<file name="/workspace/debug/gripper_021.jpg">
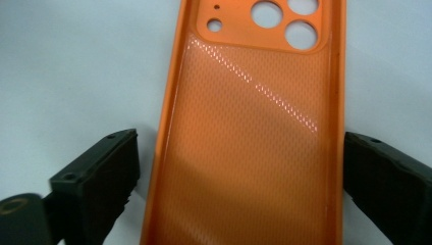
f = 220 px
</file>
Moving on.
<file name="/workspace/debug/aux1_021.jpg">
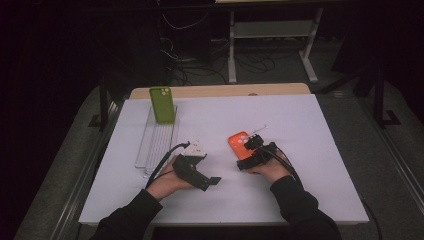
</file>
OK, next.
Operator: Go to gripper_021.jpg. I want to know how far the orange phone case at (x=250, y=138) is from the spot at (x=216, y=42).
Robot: about 5.0 cm
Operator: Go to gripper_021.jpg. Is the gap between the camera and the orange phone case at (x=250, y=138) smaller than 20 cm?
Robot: yes
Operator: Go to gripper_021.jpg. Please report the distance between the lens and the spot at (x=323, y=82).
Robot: about 10.2 cm
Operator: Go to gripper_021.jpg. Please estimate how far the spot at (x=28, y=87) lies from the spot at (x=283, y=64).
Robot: about 12.4 cm
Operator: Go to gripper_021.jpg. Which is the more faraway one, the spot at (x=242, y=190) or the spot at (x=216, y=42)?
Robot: the spot at (x=216, y=42)
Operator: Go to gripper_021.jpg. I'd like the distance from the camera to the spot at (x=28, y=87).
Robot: about 10.7 cm
